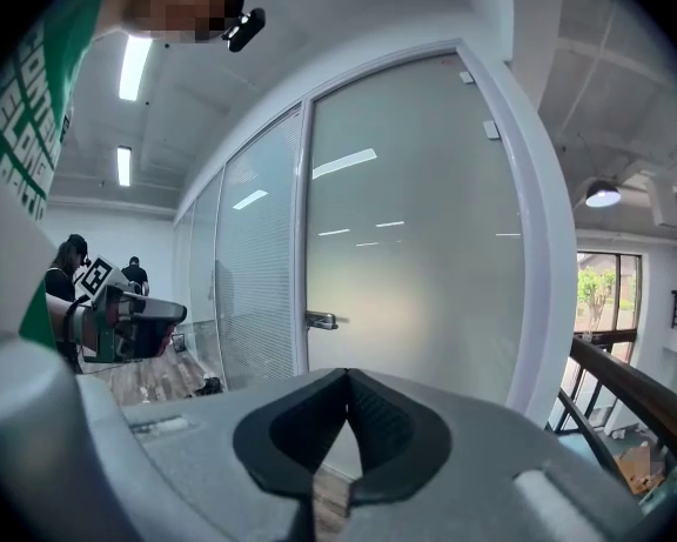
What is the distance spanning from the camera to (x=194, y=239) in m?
1.986

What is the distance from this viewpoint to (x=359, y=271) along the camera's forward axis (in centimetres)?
70.0

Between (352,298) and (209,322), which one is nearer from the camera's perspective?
(352,298)

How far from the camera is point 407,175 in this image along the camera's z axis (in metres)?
0.594

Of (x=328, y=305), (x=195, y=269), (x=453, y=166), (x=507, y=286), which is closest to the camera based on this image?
(x=507, y=286)

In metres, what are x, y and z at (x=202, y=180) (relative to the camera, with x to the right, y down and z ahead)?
(-1.852, -1.234, 1.975)

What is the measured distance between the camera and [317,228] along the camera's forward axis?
2.713 ft

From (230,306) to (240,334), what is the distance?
239mm

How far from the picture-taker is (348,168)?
739 millimetres

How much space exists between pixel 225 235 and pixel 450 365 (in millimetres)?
1713

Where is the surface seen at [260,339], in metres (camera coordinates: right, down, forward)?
(-0.501, 0.428, 1.043)

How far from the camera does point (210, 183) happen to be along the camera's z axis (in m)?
1.739

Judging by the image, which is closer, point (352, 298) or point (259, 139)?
point (352, 298)

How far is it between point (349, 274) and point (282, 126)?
113.4cm

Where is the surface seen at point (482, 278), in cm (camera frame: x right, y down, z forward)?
(44.2, 1.8, 45.0)

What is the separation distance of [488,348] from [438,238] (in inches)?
15.63

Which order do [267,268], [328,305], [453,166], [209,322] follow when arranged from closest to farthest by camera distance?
[453,166]
[328,305]
[267,268]
[209,322]

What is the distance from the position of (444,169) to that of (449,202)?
127mm

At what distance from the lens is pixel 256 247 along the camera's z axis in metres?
1.068

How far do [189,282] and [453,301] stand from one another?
291.4 cm

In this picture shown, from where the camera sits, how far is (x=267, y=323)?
0.995 meters

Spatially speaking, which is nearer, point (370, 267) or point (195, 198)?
point (370, 267)

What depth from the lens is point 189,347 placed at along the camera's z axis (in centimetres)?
226.6
